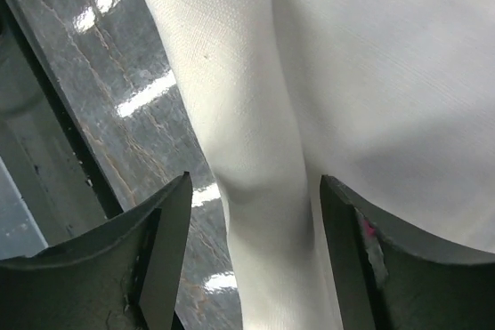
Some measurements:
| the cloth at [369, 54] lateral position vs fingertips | 45 millimetres to the right |
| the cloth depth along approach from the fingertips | 30 millimetres |
